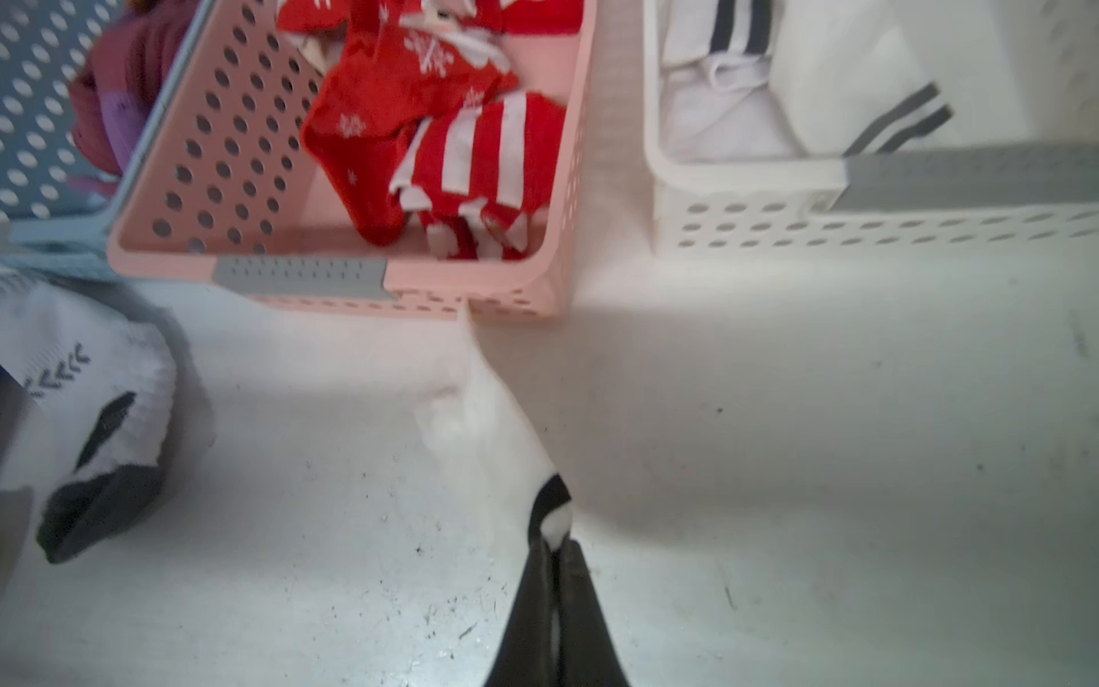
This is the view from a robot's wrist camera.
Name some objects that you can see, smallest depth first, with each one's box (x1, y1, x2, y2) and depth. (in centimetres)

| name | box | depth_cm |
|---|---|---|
| purple sock | [100, 93, 149, 172] | 21.1 |
| pink plastic basket | [108, 0, 596, 321] | 22.0 |
| red snowflake sock | [302, 23, 517, 245] | 22.3 |

